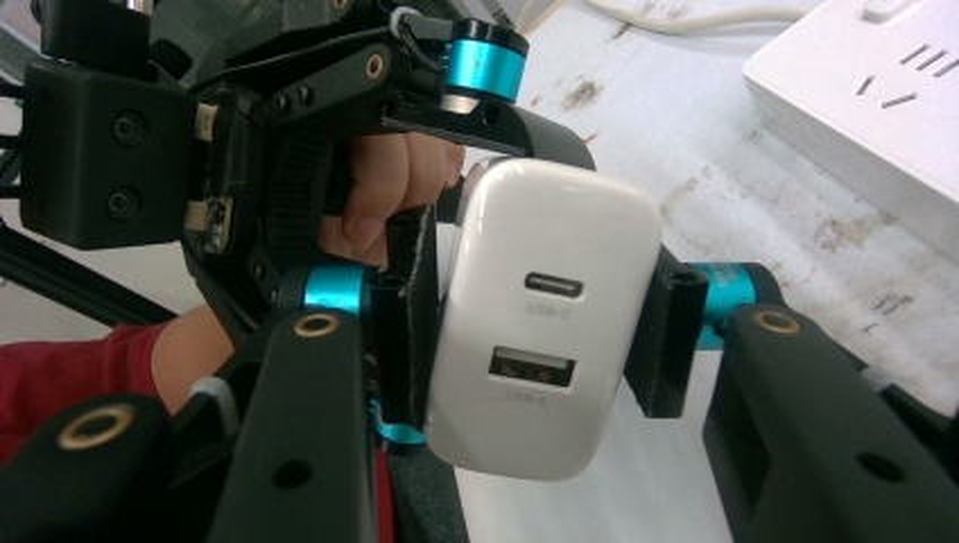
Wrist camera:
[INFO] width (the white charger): 36 millimetres
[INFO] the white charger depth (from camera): 91 millimetres
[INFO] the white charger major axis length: 61 millimetres
